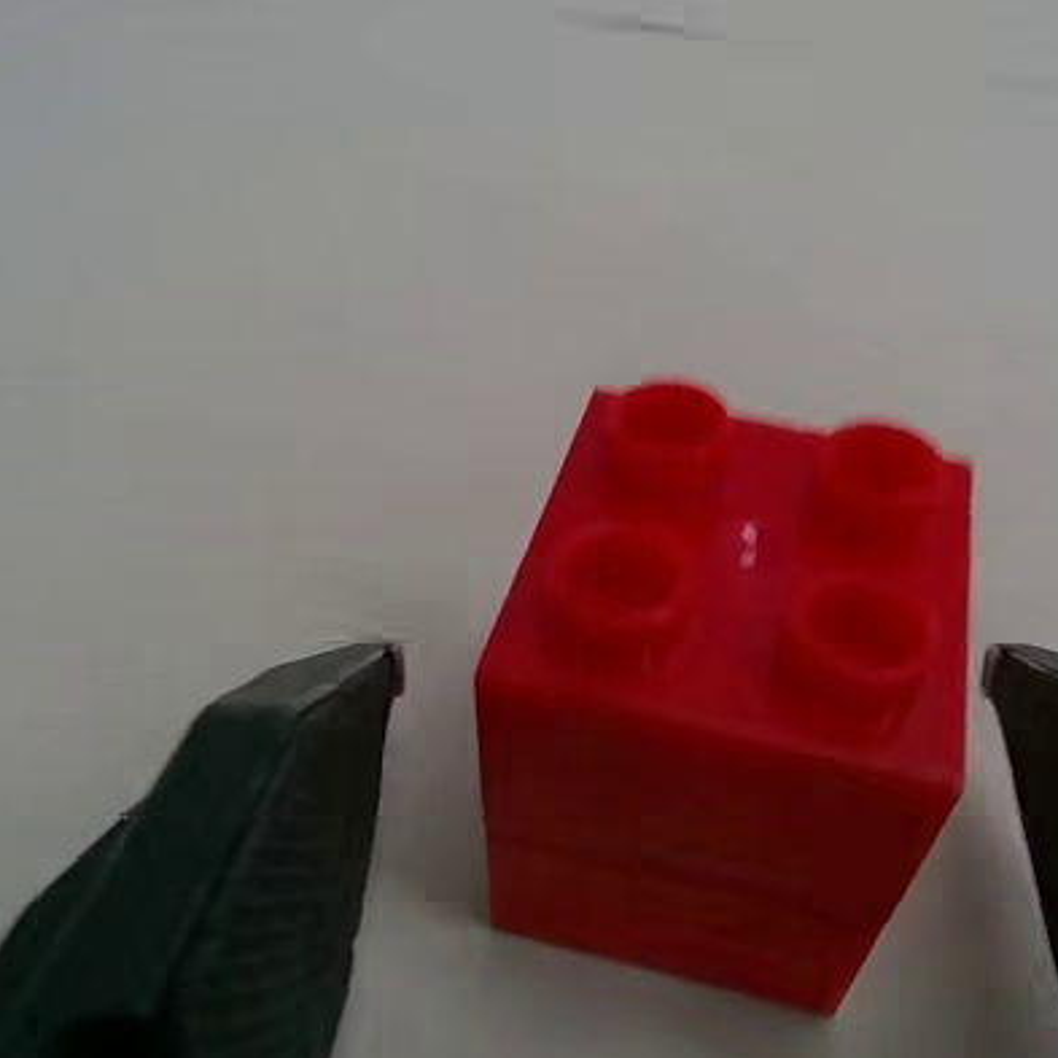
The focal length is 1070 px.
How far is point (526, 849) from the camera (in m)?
0.087
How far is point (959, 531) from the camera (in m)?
0.089
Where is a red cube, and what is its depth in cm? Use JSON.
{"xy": [722, 668], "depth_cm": 7.7}
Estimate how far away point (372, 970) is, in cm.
9.5
